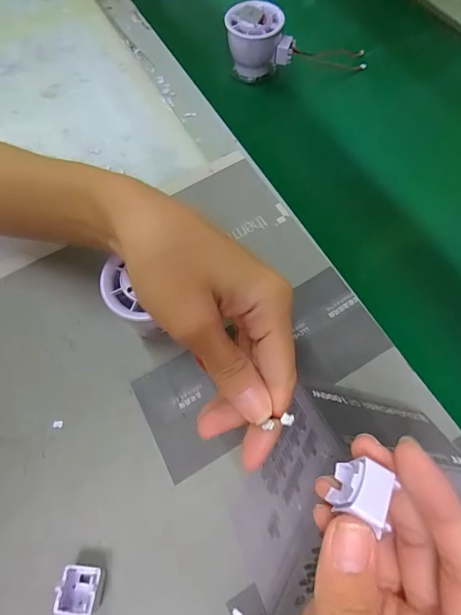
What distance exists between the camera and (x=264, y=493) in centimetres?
23.4

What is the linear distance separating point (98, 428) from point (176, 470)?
5.8 centimetres

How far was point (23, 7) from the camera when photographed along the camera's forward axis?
42.5 cm

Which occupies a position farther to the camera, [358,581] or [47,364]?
[47,364]

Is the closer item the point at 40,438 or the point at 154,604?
the point at 154,604

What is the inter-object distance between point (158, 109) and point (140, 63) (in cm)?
7.8

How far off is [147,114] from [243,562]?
370 mm

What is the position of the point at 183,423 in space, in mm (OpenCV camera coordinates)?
(-31, 75, 250)

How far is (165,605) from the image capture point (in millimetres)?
217

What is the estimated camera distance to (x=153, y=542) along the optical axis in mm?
229

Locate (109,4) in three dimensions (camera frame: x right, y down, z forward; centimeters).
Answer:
(-15.2, -38.3, 42.8)

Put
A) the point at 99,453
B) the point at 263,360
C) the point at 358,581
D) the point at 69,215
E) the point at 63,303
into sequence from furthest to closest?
the point at 63,303, the point at 99,453, the point at 69,215, the point at 263,360, the point at 358,581

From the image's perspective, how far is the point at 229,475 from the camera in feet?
0.785

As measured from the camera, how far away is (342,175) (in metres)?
0.618

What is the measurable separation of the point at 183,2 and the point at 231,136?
1.514ft

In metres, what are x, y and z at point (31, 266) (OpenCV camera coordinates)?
(-0.159, -0.034, 0.292)

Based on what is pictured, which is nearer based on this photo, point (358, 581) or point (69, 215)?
point (358, 581)

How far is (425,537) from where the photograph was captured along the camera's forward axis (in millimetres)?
153

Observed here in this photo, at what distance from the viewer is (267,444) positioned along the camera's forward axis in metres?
0.182

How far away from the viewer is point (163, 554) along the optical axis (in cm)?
22.7

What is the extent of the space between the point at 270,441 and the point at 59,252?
8.69 inches

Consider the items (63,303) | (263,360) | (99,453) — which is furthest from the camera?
(63,303)

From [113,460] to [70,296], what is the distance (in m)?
0.123
